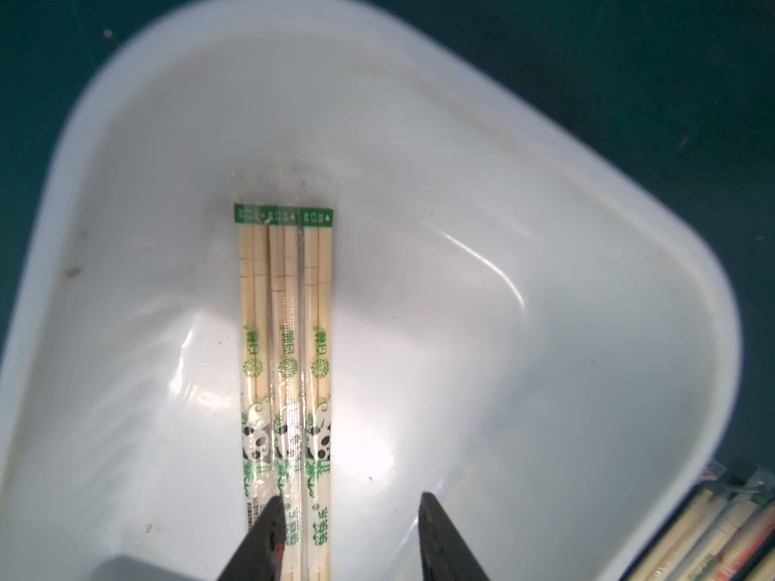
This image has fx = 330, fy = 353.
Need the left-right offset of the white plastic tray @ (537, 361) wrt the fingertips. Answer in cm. 8.2 cm right
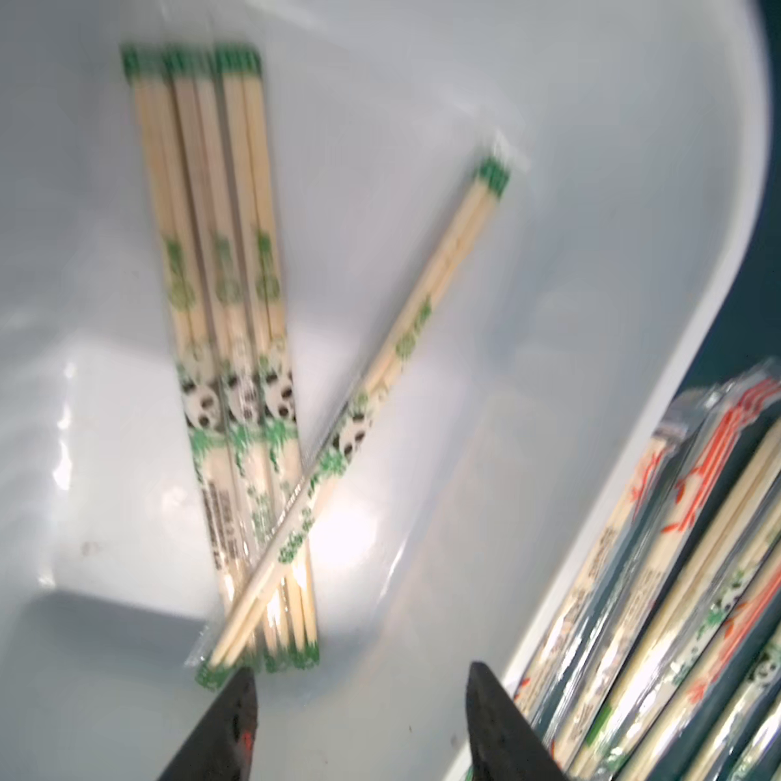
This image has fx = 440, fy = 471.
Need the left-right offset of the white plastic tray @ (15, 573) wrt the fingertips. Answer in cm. 12.4 cm left
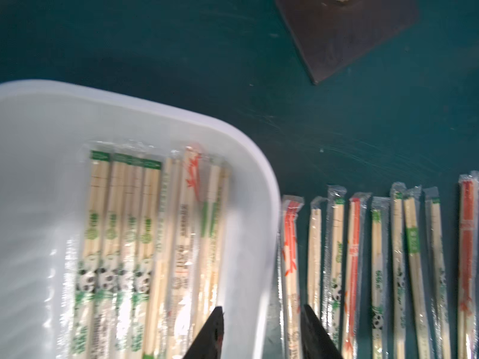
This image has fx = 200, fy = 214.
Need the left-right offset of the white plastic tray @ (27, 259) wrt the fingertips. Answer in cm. 16.9 cm left
